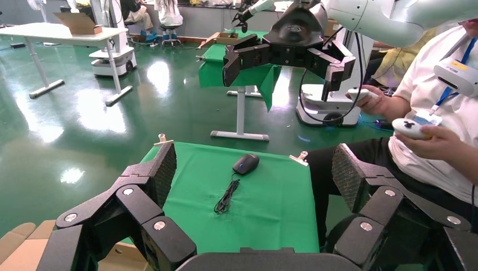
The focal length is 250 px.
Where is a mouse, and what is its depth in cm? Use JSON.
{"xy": [246, 163], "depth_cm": 84.0}
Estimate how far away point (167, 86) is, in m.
3.180
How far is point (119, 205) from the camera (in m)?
0.104
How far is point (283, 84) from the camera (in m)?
3.336
